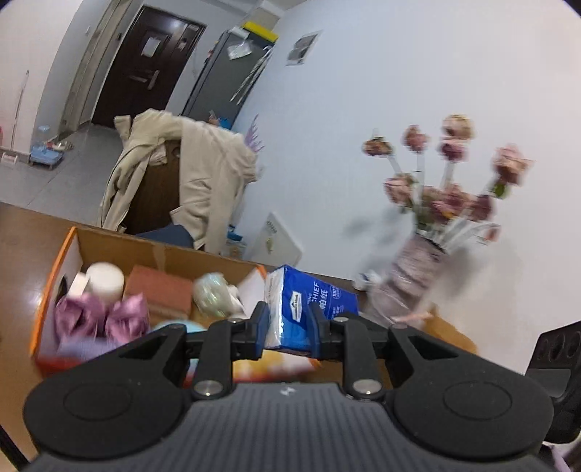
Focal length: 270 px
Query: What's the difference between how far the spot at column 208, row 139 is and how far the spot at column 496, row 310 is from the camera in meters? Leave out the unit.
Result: 0.391
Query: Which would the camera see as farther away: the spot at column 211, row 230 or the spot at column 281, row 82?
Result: spot at column 281, row 82
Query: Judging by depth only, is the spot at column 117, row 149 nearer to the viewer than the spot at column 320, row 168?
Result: no
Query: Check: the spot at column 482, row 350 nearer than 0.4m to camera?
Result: no
